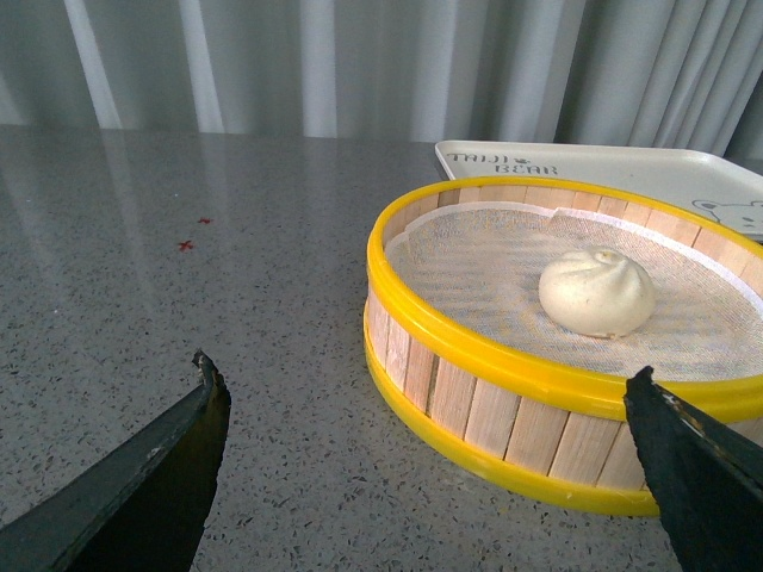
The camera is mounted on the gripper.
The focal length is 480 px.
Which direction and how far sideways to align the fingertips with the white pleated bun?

101 mm to the right

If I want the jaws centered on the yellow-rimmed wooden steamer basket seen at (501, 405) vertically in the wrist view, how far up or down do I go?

61 mm down

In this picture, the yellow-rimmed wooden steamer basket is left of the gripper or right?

right

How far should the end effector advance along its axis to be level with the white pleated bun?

131 mm

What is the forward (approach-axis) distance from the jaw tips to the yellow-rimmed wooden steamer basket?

61 mm

